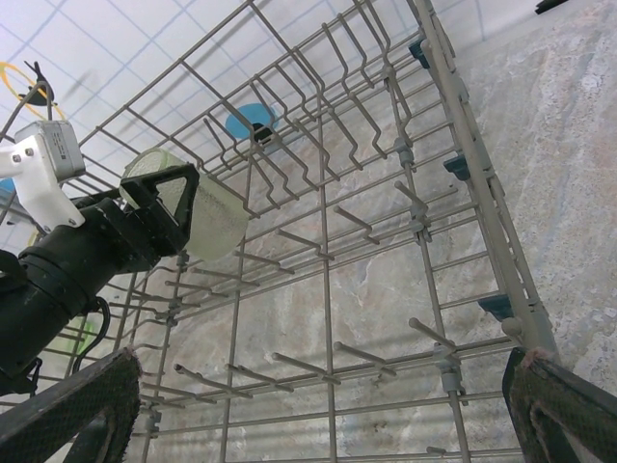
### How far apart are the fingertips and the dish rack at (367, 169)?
About 32.7 cm.

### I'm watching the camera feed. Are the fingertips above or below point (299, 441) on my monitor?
Above.

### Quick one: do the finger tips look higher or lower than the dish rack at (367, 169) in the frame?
Lower.

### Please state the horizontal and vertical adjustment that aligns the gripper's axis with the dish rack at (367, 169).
Right by 5.3 cm; down by 4.3 cm.

